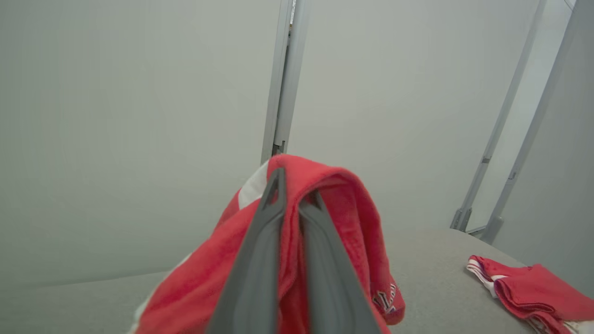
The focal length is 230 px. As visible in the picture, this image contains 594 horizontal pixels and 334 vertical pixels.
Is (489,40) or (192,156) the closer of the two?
(192,156)

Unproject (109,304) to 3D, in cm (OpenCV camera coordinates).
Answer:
(-24.8, 19.0, 28.3)

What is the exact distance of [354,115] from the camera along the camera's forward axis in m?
0.70

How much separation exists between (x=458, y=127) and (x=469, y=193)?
1.443 ft

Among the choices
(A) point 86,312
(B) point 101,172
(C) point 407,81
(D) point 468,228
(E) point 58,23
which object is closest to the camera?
(A) point 86,312

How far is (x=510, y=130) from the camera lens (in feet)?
3.45

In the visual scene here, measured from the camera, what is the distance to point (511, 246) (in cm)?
107.1

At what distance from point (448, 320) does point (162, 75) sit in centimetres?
63.4

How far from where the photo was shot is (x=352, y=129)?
716mm

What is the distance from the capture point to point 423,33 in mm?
696

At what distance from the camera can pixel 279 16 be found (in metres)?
0.50

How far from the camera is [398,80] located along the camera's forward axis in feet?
2.38

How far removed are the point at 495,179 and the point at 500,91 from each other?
0.43 meters

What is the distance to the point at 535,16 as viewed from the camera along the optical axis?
89.2 cm

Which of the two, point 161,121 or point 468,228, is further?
point 468,228

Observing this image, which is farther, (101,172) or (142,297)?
(101,172)

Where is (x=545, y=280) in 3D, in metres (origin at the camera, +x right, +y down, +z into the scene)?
(0.453, 0.226, 0.397)

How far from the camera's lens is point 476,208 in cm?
118.5

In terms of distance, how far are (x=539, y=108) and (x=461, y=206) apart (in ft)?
1.83

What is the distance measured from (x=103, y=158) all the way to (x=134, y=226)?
0.566 ft

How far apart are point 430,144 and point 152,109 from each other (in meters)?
0.93

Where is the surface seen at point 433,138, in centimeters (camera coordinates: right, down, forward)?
(52.9, -7.7, 90.0)

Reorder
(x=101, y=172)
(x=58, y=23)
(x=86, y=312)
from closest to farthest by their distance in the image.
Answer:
(x=86, y=312)
(x=58, y=23)
(x=101, y=172)
